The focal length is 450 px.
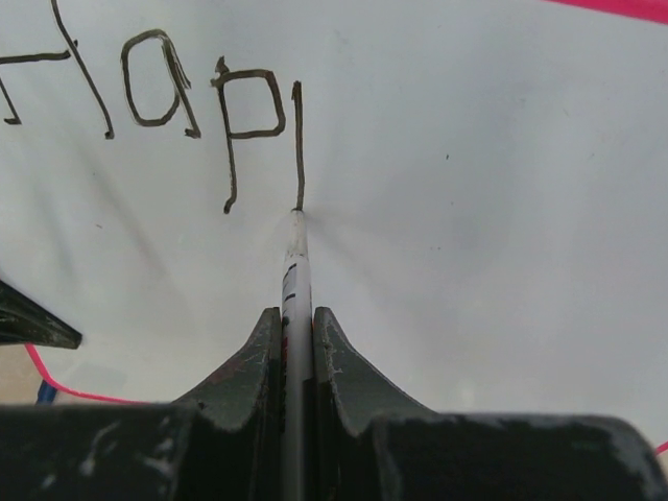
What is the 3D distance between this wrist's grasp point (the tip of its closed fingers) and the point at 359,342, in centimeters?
9.8

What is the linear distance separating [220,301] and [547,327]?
0.161 meters

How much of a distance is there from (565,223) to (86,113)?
18.6 cm

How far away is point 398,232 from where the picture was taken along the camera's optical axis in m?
0.188

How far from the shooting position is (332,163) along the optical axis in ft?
0.551

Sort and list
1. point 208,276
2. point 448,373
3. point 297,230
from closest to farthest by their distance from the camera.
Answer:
1. point 297,230
2. point 208,276
3. point 448,373

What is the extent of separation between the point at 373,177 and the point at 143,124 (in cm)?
8.7

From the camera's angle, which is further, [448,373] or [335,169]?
[448,373]

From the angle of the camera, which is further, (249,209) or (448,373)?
(448,373)

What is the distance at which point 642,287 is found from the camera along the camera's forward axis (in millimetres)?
200

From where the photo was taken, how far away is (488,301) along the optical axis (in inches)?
8.33

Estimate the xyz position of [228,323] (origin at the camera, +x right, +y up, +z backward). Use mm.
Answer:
(-57, -39, -239)

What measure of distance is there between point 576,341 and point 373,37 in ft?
0.587

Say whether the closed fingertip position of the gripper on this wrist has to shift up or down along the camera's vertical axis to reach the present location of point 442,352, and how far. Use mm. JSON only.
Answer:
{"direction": "down", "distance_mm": 32}

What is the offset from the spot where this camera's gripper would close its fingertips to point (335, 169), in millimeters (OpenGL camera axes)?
(11, 52, -21)

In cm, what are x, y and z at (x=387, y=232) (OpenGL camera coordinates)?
(2.2, 0.8, -18.9)

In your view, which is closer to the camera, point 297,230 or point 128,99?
point 128,99

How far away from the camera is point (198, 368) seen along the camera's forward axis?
0.274 m

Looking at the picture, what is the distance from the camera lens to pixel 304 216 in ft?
0.610

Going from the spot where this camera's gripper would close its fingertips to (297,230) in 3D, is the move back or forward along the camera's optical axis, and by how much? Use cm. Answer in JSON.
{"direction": "forward", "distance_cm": 3.0}

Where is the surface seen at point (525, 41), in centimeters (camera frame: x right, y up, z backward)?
(5.7, 6.2, -13.5)

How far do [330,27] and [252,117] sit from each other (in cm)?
4.0

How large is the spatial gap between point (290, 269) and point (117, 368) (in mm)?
193

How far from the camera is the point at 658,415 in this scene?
27.1 cm

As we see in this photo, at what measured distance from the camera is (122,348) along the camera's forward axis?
26.4 cm

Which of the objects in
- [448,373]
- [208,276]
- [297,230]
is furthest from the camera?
[448,373]

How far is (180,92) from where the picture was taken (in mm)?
152
